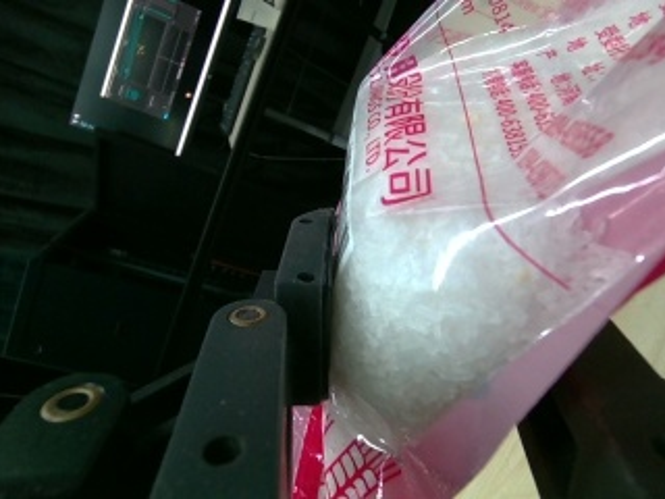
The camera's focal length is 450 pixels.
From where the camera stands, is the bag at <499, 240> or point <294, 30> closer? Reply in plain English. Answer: The bag at <499, 240> is closest.
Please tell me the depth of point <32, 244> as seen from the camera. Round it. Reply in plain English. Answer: Approximately 2.22 m.
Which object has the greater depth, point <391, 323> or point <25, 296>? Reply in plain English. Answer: The more distant is point <25, 296>.
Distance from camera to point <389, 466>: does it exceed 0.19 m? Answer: No.
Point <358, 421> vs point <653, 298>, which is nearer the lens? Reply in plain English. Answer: Point <358, 421> is closer.
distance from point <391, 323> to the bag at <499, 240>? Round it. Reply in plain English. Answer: approx 0.02 m
